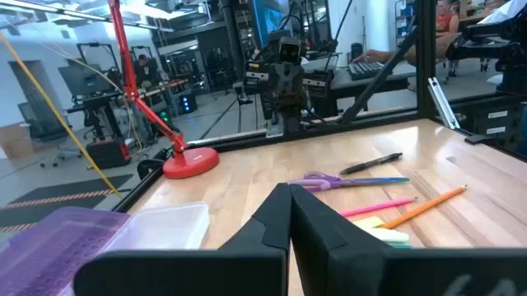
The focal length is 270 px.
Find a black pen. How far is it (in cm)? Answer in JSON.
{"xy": [394, 156], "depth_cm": 52.7}
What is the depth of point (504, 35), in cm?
68.2
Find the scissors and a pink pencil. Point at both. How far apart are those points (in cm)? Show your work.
Scissors: at (317, 182), depth ≈ 48.8 cm
Pink pencil: at (405, 201), depth ≈ 39.1 cm
Difference across the image ≈ 11.3 cm
Depth difference = 48.8 - 39.1 = 9.7 cm
Total distance = sqrt(difference across the image^2 + depth difference^2) = sqrt(11.3^2 + 9.7^2) = 14.9 cm
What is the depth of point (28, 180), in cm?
395.3
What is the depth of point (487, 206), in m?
0.346
